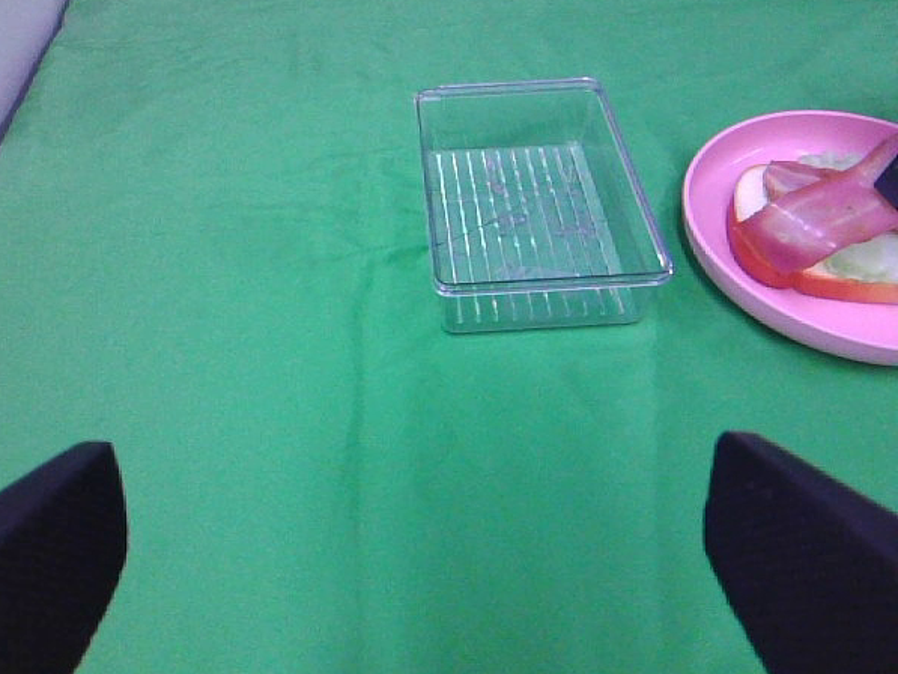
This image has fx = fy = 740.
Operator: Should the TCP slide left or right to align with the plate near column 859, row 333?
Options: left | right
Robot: right
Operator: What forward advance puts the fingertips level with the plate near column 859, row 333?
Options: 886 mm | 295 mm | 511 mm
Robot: 295 mm
